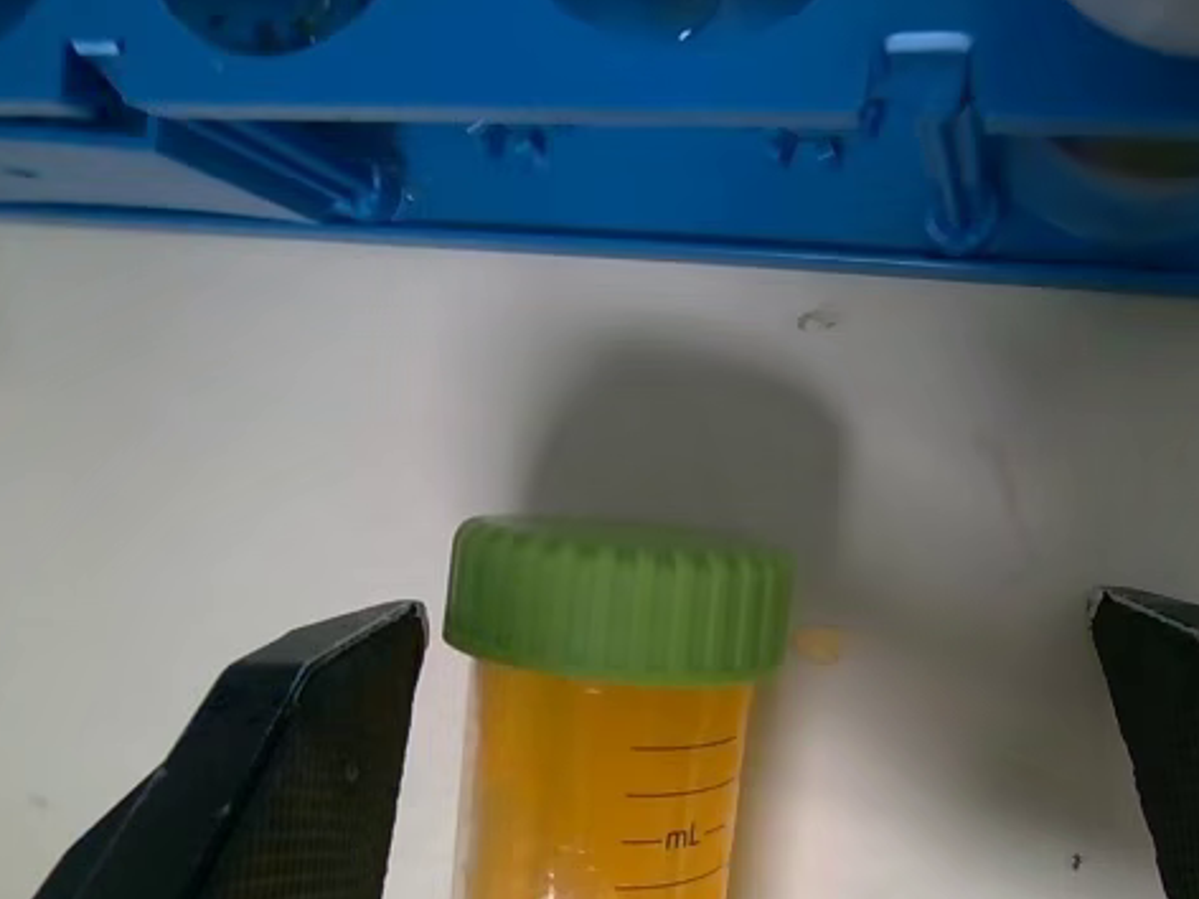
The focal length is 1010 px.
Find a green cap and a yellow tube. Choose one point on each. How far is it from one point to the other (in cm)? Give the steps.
Green cap: at (560, 595), depth ≈ 9.2 cm
Yellow tube: at (605, 783), depth ≈ 9.4 cm
Offset in the image plane ≈ 1.8 cm
Depth offset = 9.4 − 9.2 = 0.2 cm
Distance = √(offset in the image plane² + depth offset²) = √(1.8² + 0.2²) = 1.8 cm
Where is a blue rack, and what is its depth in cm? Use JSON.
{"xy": [809, 100], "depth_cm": 6.7}
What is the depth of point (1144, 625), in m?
0.087
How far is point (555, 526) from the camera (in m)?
0.096
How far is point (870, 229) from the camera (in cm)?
10.0
